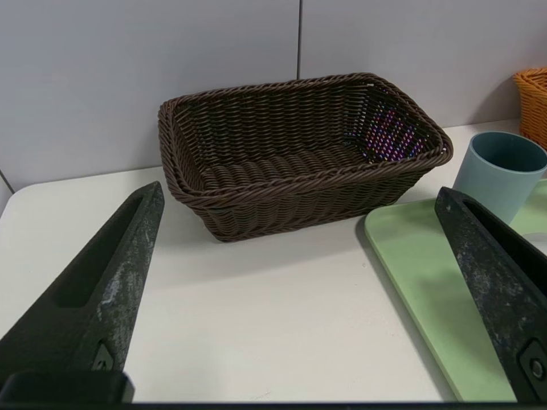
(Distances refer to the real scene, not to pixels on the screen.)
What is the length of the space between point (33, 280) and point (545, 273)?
0.44m

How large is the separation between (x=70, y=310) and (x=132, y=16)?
0.40m

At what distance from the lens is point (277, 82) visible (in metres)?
0.48

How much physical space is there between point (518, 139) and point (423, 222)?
5.08 inches

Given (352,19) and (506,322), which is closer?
(506,322)

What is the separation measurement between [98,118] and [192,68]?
134 mm

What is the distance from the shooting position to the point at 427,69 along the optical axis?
51.6cm

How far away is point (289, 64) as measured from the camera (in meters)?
0.47

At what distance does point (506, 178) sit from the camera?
0.34 m

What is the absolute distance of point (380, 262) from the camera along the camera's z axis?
39.3 cm

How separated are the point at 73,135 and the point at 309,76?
314mm

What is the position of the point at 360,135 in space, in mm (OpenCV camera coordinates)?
(125, -99, 523)

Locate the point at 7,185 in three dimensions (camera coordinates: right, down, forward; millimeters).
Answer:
(-358, -26, 486)

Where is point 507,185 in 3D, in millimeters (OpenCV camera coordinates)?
(221, -19, 346)

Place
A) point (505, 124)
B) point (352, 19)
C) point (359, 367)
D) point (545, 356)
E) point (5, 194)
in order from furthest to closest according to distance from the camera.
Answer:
1. point (505, 124)
2. point (5, 194)
3. point (352, 19)
4. point (359, 367)
5. point (545, 356)

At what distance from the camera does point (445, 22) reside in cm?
47.5

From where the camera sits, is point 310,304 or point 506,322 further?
point 310,304

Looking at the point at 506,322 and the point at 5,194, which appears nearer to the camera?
the point at 506,322

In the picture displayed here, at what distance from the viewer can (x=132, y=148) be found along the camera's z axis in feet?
1.63

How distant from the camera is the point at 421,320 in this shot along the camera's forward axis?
1.077ft

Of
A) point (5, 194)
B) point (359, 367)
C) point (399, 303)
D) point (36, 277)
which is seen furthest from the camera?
point (5, 194)

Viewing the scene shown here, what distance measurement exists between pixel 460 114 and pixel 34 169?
0.63 metres

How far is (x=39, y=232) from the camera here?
0.43 meters
